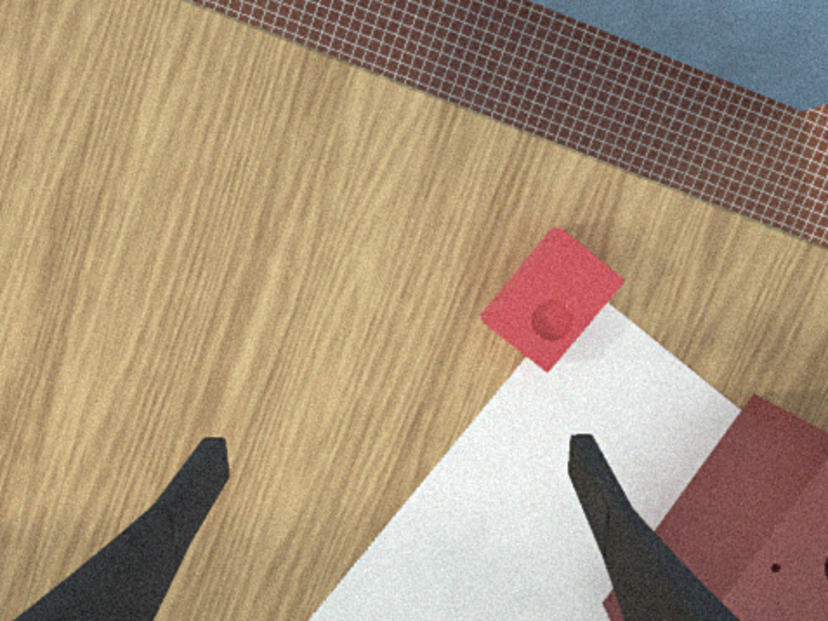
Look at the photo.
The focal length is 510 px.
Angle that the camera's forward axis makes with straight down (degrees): 11
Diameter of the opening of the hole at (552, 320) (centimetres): 2.1
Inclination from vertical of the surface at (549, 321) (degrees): 90
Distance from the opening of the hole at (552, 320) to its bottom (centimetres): 0.5
